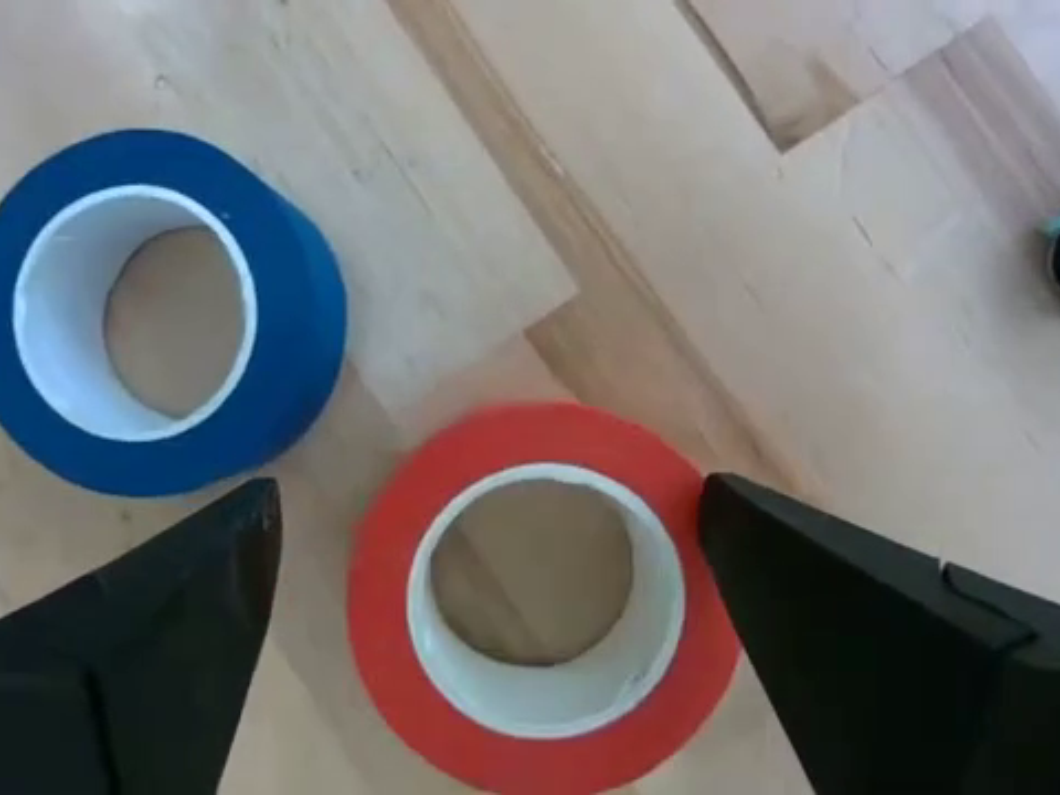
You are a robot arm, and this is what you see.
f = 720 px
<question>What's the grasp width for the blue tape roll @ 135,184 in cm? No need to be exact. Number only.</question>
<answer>6</answer>
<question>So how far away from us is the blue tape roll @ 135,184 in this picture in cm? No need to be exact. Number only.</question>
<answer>12</answer>
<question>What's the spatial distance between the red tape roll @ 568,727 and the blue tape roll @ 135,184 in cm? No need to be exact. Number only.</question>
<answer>11</answer>
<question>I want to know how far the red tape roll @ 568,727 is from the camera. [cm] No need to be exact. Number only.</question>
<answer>11</answer>
